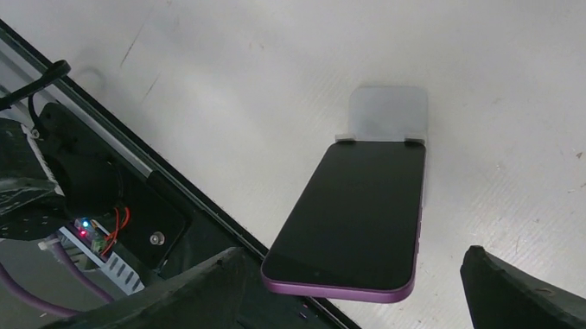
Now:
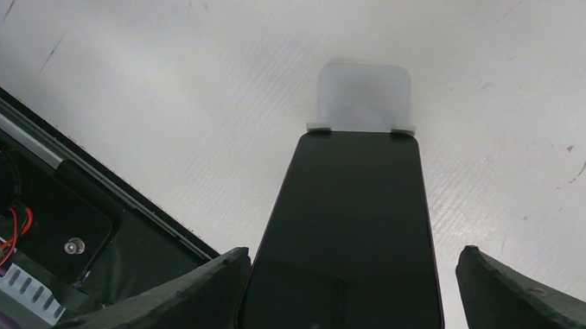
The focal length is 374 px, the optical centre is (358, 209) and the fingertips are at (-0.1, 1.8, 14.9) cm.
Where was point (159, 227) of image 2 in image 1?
[220, 225]
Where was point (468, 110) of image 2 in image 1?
[480, 122]
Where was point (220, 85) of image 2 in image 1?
[272, 107]
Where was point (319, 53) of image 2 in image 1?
[351, 78]
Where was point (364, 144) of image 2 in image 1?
[380, 151]
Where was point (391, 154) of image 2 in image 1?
[401, 159]
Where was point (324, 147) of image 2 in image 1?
[347, 154]
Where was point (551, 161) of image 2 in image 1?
[561, 166]
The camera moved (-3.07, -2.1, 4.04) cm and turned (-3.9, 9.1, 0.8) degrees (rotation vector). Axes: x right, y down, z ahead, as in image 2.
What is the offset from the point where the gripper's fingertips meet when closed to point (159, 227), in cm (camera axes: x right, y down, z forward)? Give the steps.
In image 1: (220, 225)
Lens distortion: small
With the camera's turn undone = (220, 225) rotated by (3.9, -9.1, -0.8) degrees = (148, 202)
Shift in y = 202 - 227 = -25 px
Pixels from centre = 202 - 209 = -7 px
Depth = (focal length * move down - pixels from centre * move ahead) / shift = (374 * (-2.1) - (-7) * 4.04) / (-25) = (-785.4 - (-28.28)) / (-25) = -757.12 / (-25) = 30.3 cm
Right of the camera = (x - centre x) * depth / focal length = (159 - 358) * 30.3 / 374 = -16.1 cm
Down from the camera = (y - centre y) * depth / focal length = (227 - 209) * 30.3 / 374 = 1.5 cm
From the fingertips = (right, down, depth) - fingertips = (-16.1, 1.5, 30.3) - (-0.1, 1.8, 14.9) = (-16.0, -0.3, 15.4) cm
Would the fingertips close on that exact spot? no
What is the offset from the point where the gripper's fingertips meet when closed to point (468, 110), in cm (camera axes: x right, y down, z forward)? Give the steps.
In image 1: (480, 122)
Lens distortion: small
With the camera's turn undone = (480, 122) rotated by (3.9, -9.1, -0.8) degrees = (417, 97)
Shift in x = 417 - 468 = -51 px
Pixels from centre = 417 - 358 = 59 px
Depth = (focal length * move right - pixels from centre * move ahead) / shift = (374 * (-3.07) - 59 * 4.04) / (-51) = (-1148.18 - 238.36) / (-51) = -1386.54 / (-51) = 27.2 cm
Right of the camera = (x - centre x) * depth / focal length = (468 - 358) * 27.2 / 374 = 8.0 cm
Down from the camera = (y - centre y) * depth / focal length = (110 - 209) * 27.2 / 374 = -7.2 cm
From the fingertips = (right, down, depth) - fingertips = (8.0, -7.2, 27.2) - (-0.1, 1.8, 14.9) = (8.1, -9.0, 12.3) cm
Would the fingertips close on that exact spot? no
